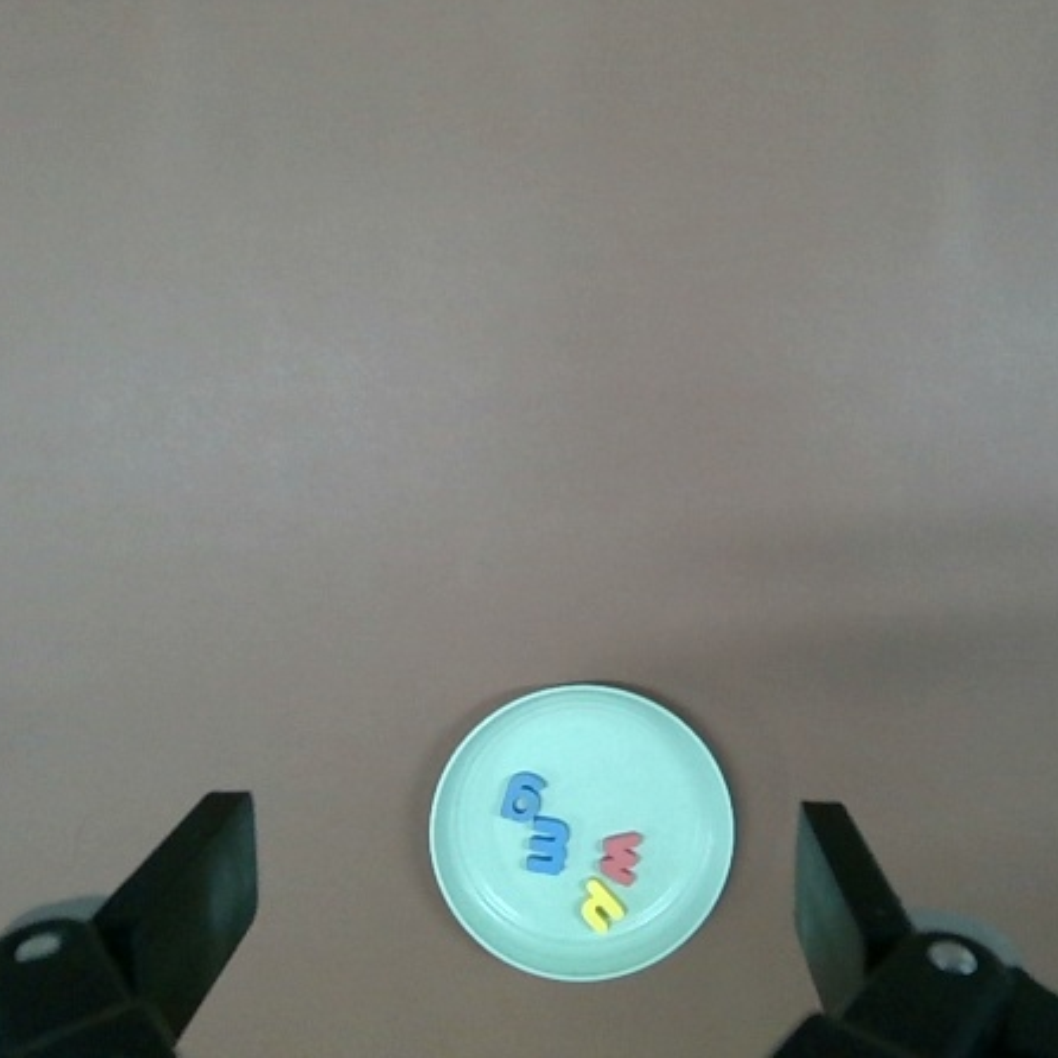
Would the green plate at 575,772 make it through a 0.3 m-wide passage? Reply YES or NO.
YES
